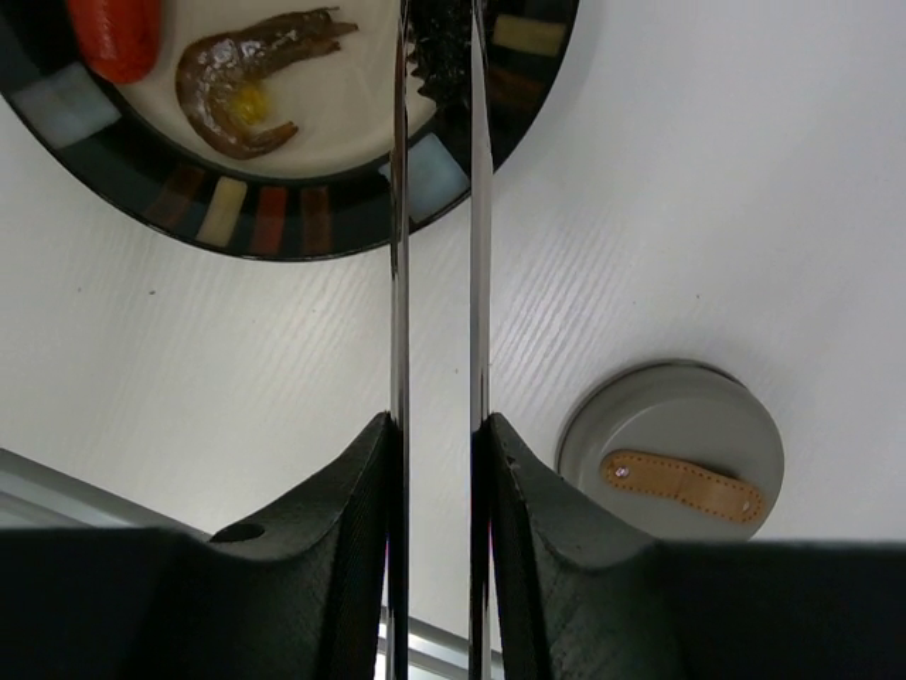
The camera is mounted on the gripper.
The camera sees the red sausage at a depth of 7.5 inches.
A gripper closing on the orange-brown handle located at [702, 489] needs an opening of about 0.7 inches.
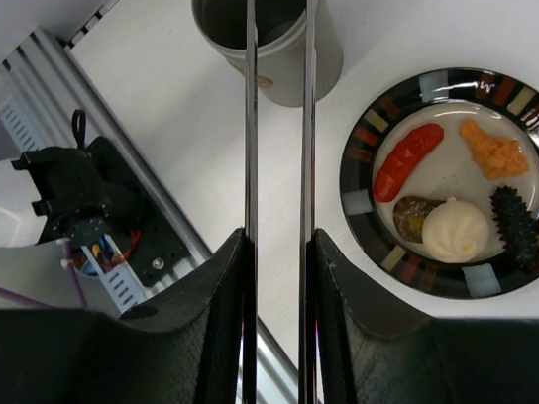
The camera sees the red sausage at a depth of 14.8 inches.
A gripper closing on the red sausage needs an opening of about 1.1 inches.
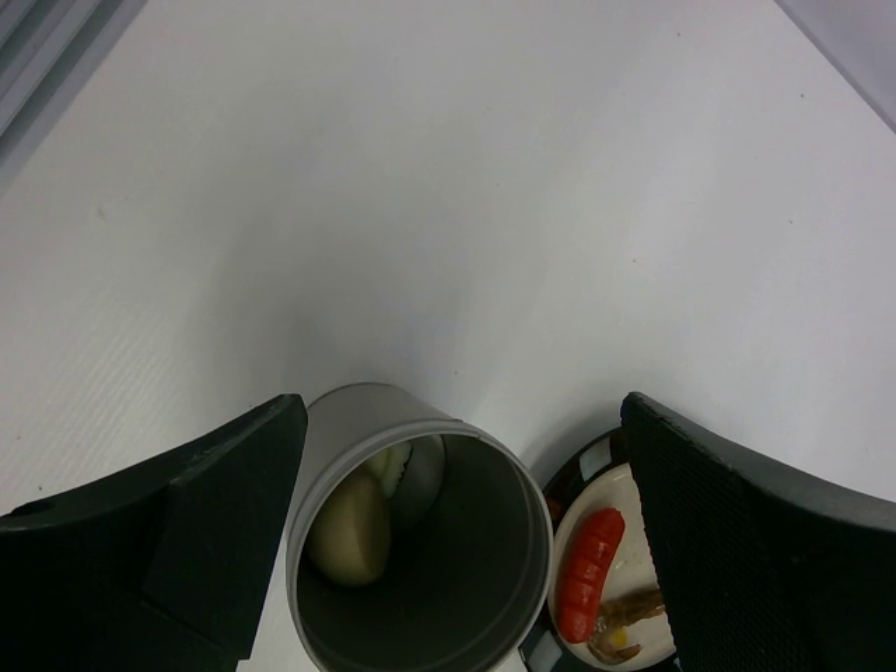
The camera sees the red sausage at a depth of 14.6 inches.
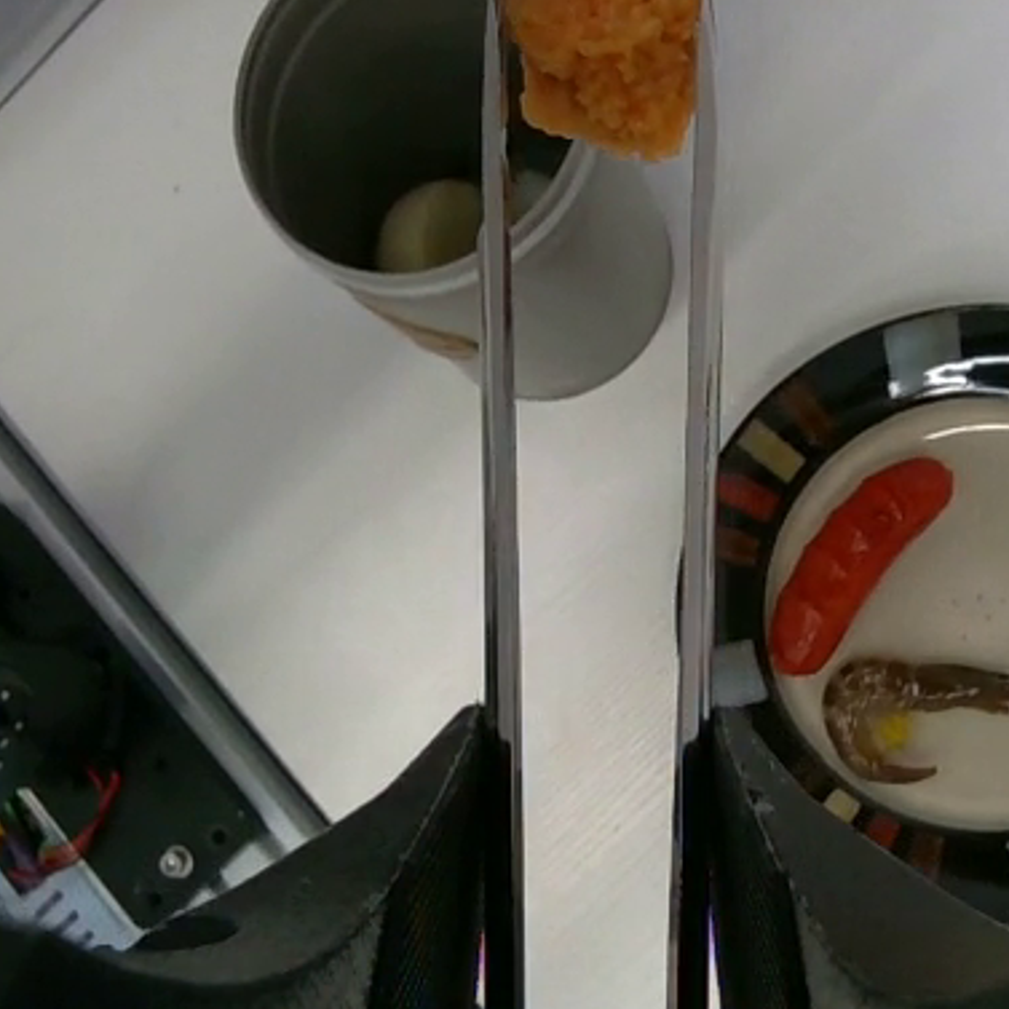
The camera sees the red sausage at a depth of 14.8 inches.
